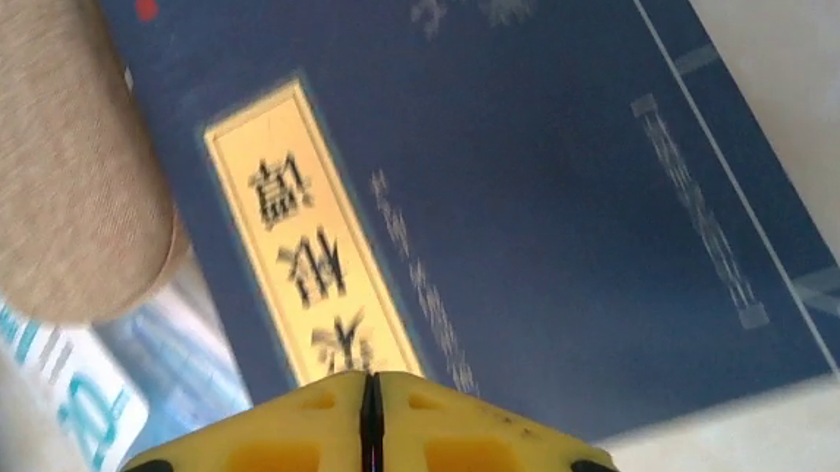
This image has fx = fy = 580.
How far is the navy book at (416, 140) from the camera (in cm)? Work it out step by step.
Real size ≈ 13.1 cm
Edges: (187, 228), (703, 30)
Size in pixels = √((703 - 187)² + (228 - 30)²) = 553 px
Depth = focal length · real size / size in pixels = 580 · 13.1 / 553 = 13.7 cm
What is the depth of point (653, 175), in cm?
12.2
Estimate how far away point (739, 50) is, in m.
0.121
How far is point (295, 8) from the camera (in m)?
0.150
